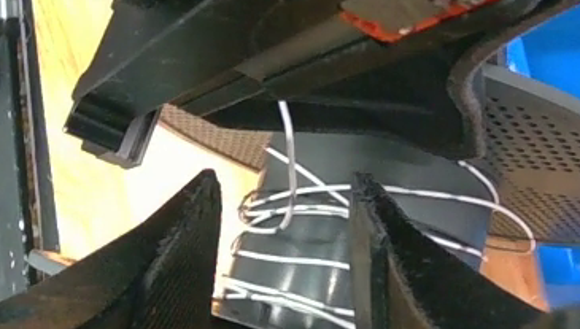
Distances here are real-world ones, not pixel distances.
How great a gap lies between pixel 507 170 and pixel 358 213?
88 mm

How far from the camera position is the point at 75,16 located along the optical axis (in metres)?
0.432

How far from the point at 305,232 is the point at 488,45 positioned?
0.096 meters

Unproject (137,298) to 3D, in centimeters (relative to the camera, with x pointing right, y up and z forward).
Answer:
(-1.8, -1.6, 8.3)

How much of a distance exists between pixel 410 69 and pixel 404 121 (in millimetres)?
31

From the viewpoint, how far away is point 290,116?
155mm

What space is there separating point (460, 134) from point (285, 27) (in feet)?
0.293

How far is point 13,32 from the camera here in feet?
1.449

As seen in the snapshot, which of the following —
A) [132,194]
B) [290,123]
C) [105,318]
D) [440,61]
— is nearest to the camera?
[105,318]

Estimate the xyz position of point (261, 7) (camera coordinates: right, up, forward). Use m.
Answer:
(-0.003, 0.017, 0.074)

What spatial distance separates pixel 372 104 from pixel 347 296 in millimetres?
52

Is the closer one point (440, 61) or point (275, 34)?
point (275, 34)

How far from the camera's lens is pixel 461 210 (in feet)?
0.648

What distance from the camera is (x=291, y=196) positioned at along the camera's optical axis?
7.03 inches

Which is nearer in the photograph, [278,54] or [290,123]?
[278,54]

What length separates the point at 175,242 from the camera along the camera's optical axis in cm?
10.3

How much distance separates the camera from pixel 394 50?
77 millimetres

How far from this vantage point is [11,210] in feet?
1.412

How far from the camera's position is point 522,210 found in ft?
0.728

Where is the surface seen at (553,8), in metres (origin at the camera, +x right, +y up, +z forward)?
(0.030, 0.018, 0.074)

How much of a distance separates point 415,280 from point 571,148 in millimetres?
99

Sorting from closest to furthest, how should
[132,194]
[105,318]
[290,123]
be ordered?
[105,318], [290,123], [132,194]

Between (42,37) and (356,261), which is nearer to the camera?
(356,261)
